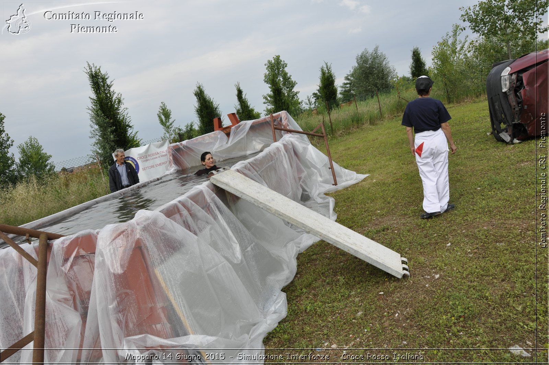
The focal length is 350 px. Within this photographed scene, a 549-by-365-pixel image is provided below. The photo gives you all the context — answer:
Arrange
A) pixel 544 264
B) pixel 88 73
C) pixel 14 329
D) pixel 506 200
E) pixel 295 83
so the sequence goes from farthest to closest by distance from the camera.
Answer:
1. pixel 295 83
2. pixel 88 73
3. pixel 506 200
4. pixel 544 264
5. pixel 14 329

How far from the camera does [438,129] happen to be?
4441mm

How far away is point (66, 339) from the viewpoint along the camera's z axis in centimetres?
226

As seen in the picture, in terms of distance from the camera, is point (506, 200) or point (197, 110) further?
point (197, 110)

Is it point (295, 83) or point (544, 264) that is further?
point (295, 83)

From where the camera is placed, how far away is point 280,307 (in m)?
3.36

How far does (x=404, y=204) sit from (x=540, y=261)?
2.41 metres

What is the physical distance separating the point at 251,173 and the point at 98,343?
2.82 m

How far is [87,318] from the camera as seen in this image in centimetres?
230

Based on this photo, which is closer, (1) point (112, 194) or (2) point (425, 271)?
(2) point (425, 271)

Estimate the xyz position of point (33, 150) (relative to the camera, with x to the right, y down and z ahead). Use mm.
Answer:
(-17219, -2276, 24703)

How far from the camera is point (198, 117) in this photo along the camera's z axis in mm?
18641

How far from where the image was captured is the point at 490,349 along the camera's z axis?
222 cm

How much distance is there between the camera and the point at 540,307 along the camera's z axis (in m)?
2.42

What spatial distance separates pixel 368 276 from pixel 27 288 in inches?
115

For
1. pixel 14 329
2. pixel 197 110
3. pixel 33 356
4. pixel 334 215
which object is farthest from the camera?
pixel 197 110

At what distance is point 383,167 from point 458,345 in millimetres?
6157

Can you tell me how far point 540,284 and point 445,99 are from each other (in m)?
17.2

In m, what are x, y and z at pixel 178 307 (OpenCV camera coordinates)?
(-0.70, 0.91, 2.52)

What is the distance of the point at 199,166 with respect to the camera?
10.1m

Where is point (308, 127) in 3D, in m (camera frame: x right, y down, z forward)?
(1.64, -2.63, 16.59)

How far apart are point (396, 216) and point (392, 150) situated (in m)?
5.26

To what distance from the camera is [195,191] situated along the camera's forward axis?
133 inches
